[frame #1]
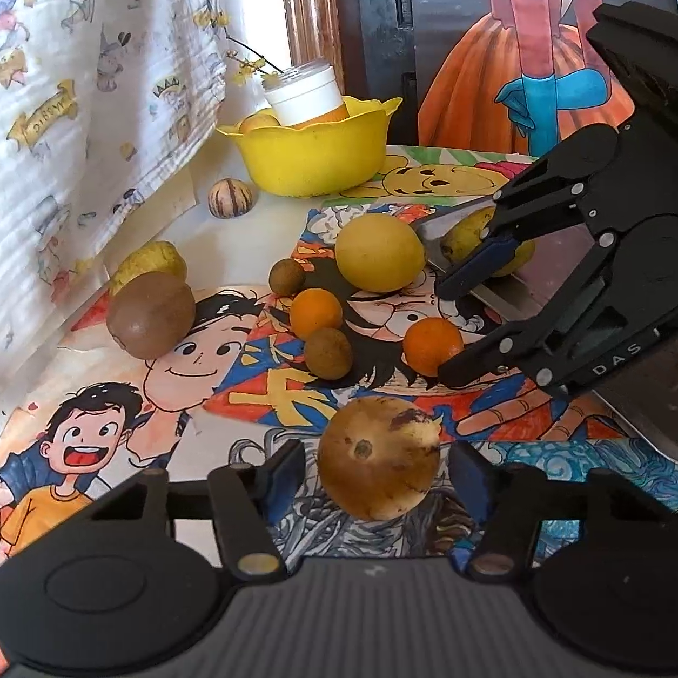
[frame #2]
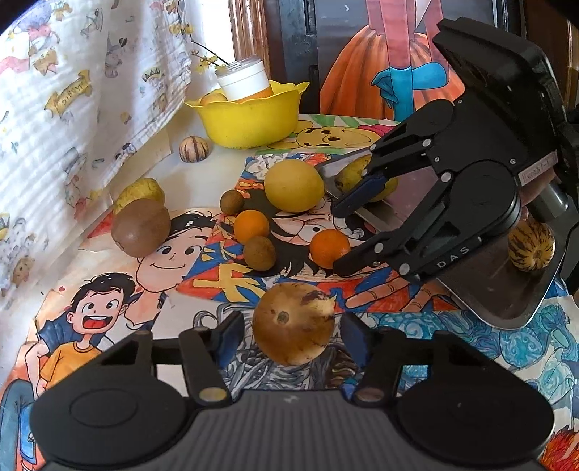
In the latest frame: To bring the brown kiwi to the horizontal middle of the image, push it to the right.
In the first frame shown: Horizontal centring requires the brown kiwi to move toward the right.
